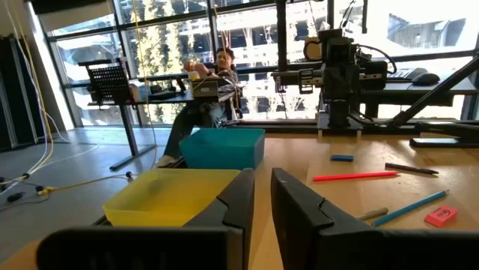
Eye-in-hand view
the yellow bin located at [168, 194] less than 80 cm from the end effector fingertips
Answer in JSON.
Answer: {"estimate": true}
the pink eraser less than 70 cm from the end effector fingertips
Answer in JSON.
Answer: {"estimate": true}
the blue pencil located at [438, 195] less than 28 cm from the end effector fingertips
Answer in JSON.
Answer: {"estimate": false}
